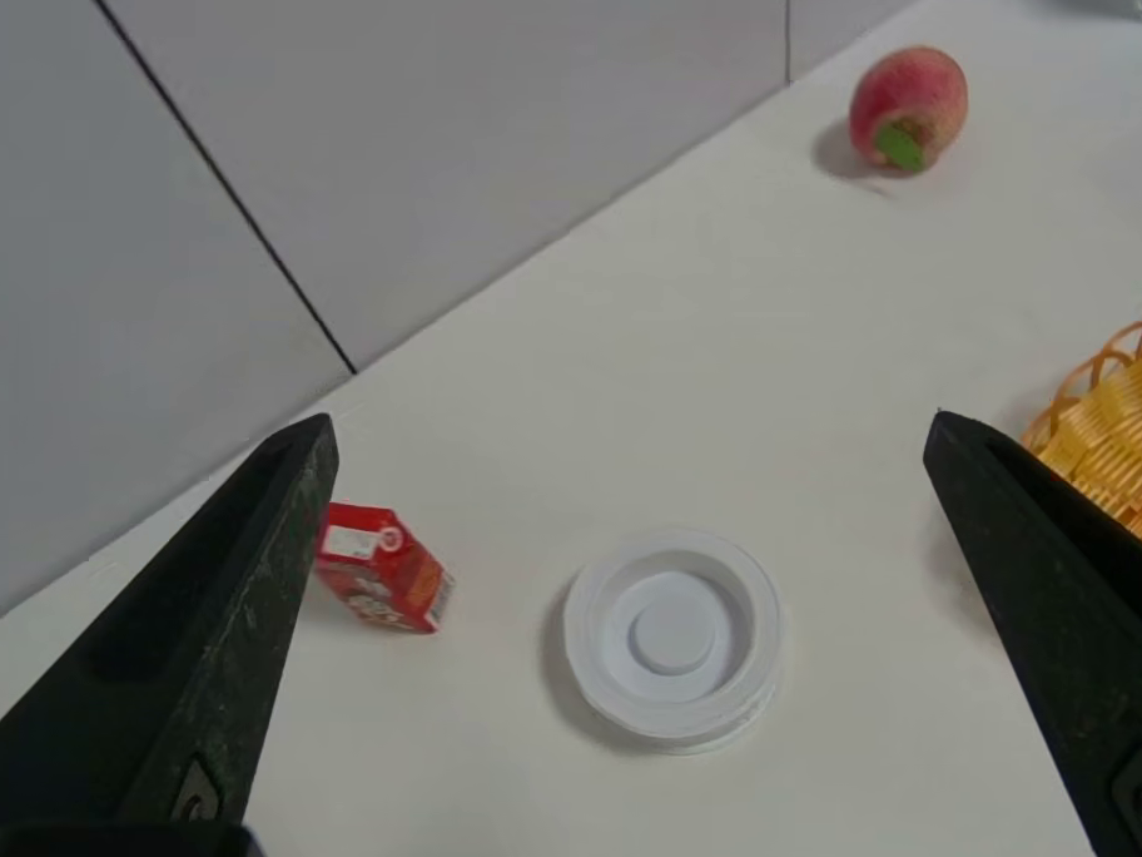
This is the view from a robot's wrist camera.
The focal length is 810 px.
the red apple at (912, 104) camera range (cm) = 51
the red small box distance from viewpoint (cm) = 38
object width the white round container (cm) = 10
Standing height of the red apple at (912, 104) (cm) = 7
